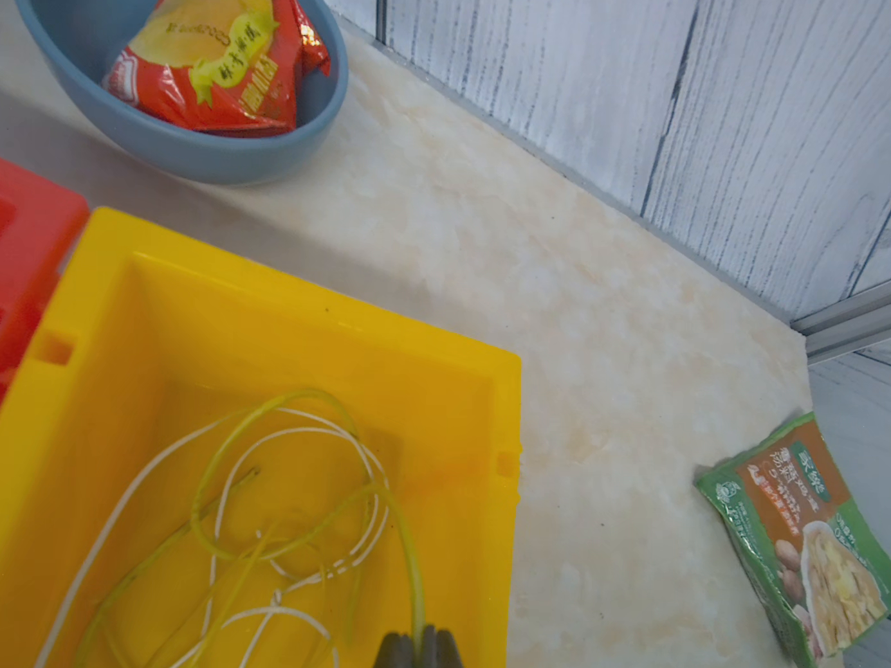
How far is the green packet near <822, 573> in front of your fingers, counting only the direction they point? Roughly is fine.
approximately 5 in
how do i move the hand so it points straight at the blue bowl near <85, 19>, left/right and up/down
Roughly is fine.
left: 5 in and up: 5 in
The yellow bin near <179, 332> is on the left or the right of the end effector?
left
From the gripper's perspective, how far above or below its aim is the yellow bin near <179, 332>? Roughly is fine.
up: 2 in
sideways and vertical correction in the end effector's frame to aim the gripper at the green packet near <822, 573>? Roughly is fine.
right: 10 in and down: 5 in
